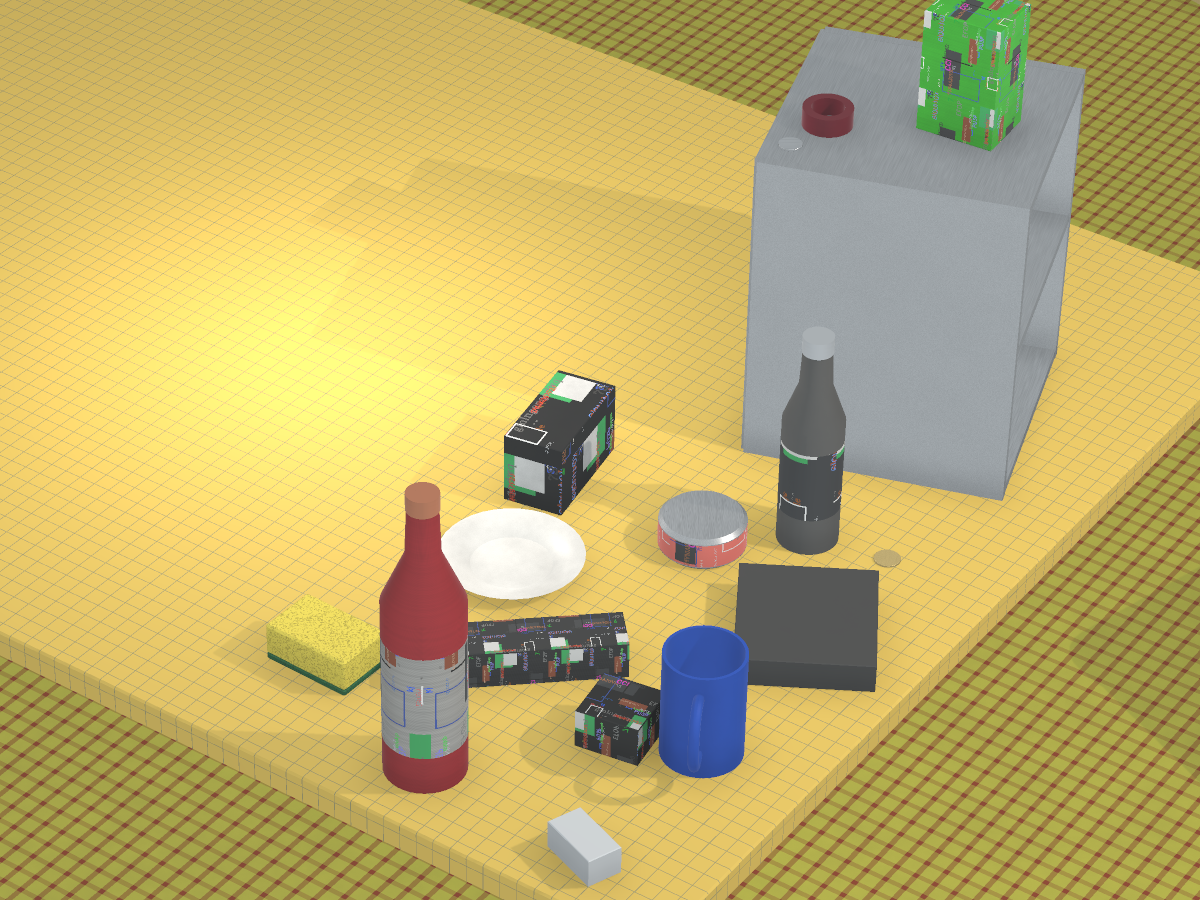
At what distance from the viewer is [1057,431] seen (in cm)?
402.4

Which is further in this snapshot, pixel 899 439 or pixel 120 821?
pixel 120 821

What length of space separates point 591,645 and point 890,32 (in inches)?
109.94

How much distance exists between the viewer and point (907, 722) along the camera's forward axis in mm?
4967

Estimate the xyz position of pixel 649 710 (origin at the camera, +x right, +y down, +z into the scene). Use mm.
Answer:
(44, 230, 3602)

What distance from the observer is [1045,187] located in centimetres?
401.4

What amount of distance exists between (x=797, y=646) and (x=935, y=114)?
20.74 inches

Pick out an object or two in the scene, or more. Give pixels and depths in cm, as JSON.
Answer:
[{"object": "mug", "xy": [703, 701], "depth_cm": 353.1}]

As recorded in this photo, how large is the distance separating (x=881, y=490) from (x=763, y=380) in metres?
0.156

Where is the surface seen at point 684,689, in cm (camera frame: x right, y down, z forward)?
(7.3, 20.8, 353.9)

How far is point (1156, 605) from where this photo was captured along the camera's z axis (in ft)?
16.933

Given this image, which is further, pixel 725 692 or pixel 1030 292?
pixel 1030 292

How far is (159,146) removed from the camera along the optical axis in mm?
4423

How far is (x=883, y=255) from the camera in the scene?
3809 millimetres

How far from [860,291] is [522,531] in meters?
0.392

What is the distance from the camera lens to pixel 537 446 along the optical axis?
3863mm

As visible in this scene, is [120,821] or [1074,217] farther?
[1074,217]

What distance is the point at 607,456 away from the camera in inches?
156.51
